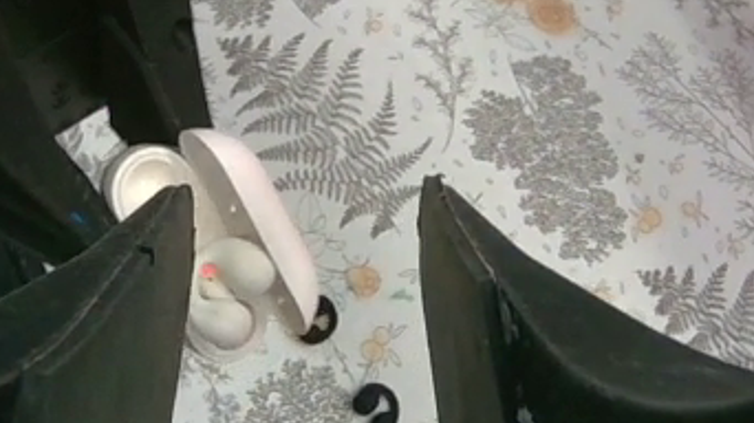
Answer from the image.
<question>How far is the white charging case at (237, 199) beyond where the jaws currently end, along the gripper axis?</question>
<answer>About 4.5 centimeters</answer>
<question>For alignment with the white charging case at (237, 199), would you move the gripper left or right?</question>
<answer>Left</answer>
